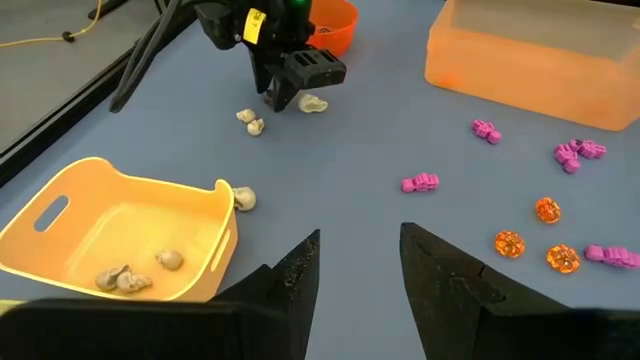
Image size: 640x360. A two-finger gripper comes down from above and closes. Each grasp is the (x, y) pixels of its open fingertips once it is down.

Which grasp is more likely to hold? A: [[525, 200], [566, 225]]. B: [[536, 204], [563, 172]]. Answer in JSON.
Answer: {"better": "A", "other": "finger_hits_object"}

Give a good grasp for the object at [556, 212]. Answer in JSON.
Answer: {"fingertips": [[524, 198], [567, 228]]}

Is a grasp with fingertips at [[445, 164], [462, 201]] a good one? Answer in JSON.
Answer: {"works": false, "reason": "misses"}

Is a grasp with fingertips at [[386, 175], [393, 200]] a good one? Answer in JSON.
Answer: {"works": false, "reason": "misses"}

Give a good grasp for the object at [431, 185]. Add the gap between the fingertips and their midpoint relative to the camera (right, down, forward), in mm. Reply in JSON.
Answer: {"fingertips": [[413, 173], [422, 199]], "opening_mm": 33, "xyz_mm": [94, 3, 320]}

